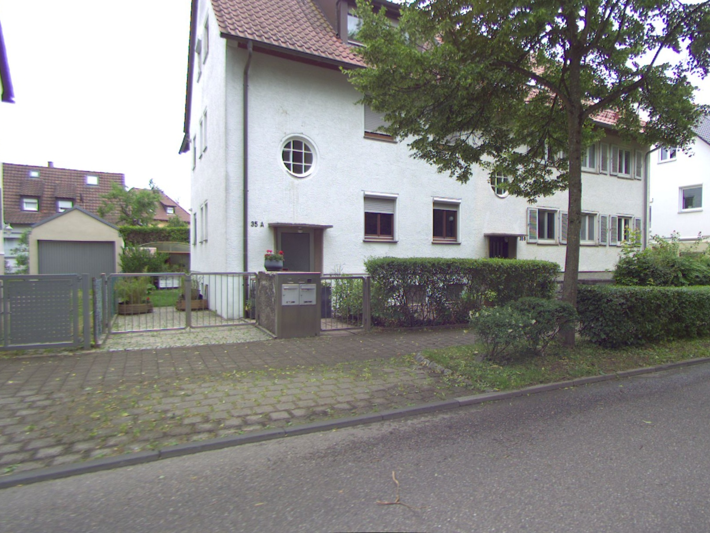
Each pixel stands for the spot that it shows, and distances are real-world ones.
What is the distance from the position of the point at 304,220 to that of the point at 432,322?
432 cm

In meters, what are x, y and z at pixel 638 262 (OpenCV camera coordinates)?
(9.01, -0.13, 13.35)

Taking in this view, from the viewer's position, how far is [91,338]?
291 inches

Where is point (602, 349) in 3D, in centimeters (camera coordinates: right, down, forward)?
(415, 134, 706)

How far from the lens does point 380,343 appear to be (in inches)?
310

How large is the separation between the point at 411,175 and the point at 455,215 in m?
2.08

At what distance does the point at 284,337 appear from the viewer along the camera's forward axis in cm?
833

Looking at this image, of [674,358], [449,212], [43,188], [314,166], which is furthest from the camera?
[43,188]

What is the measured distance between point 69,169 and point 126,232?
45.9ft

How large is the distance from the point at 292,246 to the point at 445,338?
209 inches

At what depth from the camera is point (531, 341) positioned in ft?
22.1

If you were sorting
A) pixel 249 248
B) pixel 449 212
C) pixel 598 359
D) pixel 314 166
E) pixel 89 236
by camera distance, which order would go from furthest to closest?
pixel 89 236, pixel 449 212, pixel 314 166, pixel 249 248, pixel 598 359

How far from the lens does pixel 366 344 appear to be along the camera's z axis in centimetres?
757

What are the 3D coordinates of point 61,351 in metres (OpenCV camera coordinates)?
(-4.45, 1.23, 6.93)

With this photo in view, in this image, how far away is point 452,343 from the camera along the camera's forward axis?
719cm

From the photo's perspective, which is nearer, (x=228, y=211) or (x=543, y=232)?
(x=228, y=211)

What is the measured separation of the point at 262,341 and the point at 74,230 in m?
16.9

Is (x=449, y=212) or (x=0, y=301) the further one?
(x=449, y=212)

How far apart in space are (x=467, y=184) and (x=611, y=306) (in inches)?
306

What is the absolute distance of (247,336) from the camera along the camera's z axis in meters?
8.39

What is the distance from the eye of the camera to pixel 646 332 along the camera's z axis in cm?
818

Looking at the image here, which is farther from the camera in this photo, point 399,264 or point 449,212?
point 449,212

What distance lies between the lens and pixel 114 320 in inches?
427
